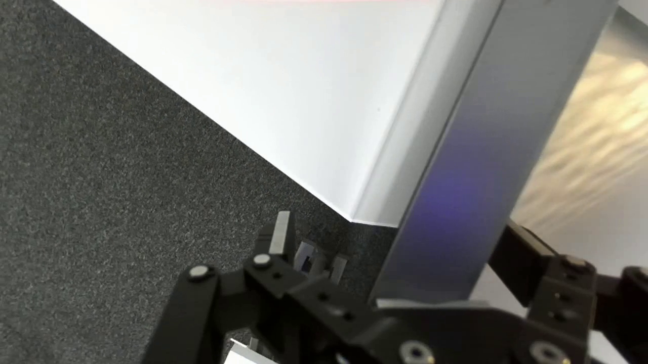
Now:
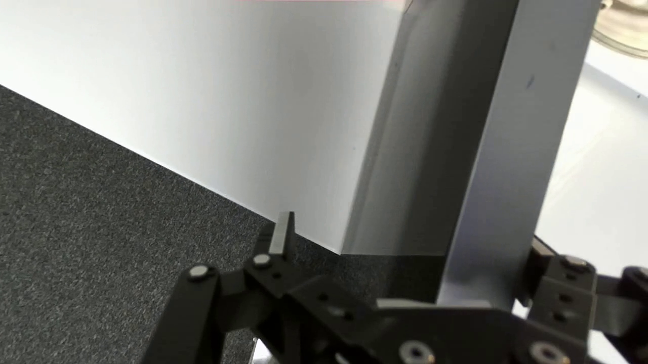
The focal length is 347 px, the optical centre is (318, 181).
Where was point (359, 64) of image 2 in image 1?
[400, 17]
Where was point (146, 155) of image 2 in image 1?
[171, 88]
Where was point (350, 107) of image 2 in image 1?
[382, 65]
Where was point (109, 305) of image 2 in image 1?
[147, 238]
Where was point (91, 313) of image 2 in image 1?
[132, 242]
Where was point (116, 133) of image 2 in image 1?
[146, 61]
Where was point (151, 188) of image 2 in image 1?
[197, 136]
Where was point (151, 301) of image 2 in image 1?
[184, 242]
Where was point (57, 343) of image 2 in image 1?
[101, 263]
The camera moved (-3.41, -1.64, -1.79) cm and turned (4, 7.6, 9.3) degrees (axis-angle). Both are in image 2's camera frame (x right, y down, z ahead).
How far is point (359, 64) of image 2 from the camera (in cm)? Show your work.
Match in image 1: (400, 17)
Lens distortion: small
Corrected for the turn = (400, 17) rotated by (-4, -7.6, -9.3) degrees = (327, 41)
Disparity in x = 327 - 359 = -32 px
Pixels from centre = 327 - 318 = 9 px
Depth = (focal length * move right - pixels from centre * move ahead) / disparity = (347 * (-3.41) - 9 * (-1.79)) / (-32) = (-1183.27 - (-16.11)) / (-32) = -1167.16 / (-32) = 36.5 cm
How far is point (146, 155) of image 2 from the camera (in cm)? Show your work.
Match in image 1: (171, 88)
Lens distortion: small
Corrected for the turn = (171, 88) rotated by (-4, -7.6, -9.3) degrees = (104, 138)
Disparity in x = 104 - 146 = -42 px
Pixels from centre = 104 - 318 = -214 px
Depth = (focal length * move right - pixels from centre * move ahead) / disparity = (347 * (-3.41) - (-214) * (-1.79)) / (-42) = (-1183.27 - 383.06) / (-42) = -1566.33 / (-42) = 37.3 cm
